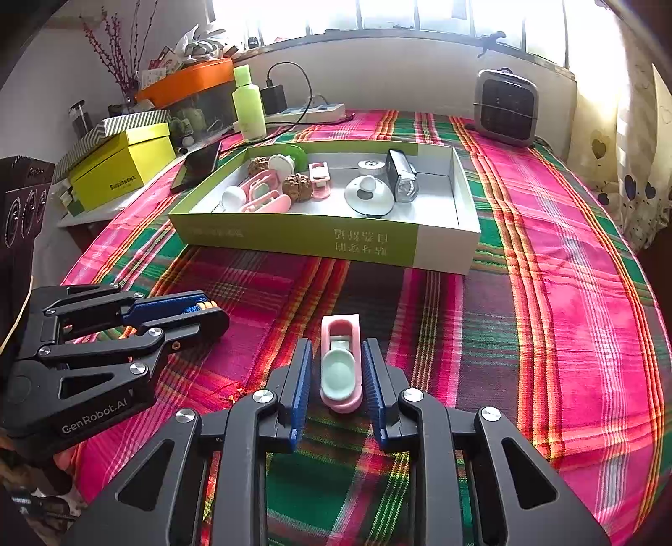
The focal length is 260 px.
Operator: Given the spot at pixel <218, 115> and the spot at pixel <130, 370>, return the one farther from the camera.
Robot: The spot at pixel <218, 115> is further.
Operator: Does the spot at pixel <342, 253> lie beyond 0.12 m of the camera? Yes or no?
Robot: Yes
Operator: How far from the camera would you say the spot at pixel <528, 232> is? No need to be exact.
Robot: I'd say 0.18 m.
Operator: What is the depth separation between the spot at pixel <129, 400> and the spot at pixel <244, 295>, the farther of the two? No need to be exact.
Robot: Estimated 0.10 m.
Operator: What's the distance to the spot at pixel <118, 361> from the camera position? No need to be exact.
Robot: Around 0.08 m.
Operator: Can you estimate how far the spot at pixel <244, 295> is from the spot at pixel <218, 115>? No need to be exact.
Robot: Close to 0.67 m.
